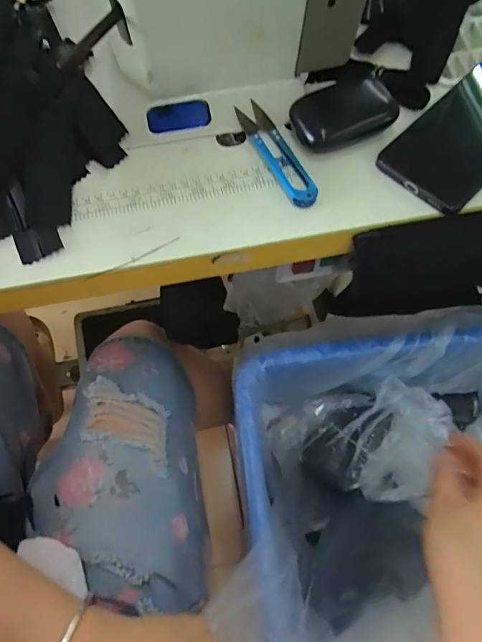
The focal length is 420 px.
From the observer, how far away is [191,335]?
62.6 centimetres

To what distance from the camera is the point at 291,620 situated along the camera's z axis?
0.375 meters

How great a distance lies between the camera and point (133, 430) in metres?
0.458

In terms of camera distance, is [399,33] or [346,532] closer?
[399,33]

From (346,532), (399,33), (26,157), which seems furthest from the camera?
(346,532)

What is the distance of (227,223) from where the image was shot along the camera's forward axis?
1.092ft

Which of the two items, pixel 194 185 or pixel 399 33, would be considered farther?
pixel 399 33

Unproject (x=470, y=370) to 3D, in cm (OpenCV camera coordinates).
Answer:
(29.1, 6.2, 53.5)

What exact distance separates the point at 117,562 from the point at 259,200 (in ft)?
1.110

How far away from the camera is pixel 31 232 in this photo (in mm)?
330

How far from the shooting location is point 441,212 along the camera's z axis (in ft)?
1.074

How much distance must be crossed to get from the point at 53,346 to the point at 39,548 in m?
0.724

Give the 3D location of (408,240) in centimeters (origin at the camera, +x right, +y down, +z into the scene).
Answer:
(13.3, -6.4, 33.4)

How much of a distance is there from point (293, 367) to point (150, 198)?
0.244 m

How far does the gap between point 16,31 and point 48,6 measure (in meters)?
0.060

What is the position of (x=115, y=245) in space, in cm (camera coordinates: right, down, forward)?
(-9.7, -5.9, 32.7)

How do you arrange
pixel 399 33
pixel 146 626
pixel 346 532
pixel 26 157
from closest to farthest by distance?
1. pixel 146 626
2. pixel 26 157
3. pixel 399 33
4. pixel 346 532

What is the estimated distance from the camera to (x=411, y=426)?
0.533m

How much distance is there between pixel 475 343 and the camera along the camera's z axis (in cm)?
47.7

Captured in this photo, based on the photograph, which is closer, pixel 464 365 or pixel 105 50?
pixel 105 50

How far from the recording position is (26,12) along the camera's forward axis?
36.3cm

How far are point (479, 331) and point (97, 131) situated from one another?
1.465 feet

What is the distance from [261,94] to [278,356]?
261mm
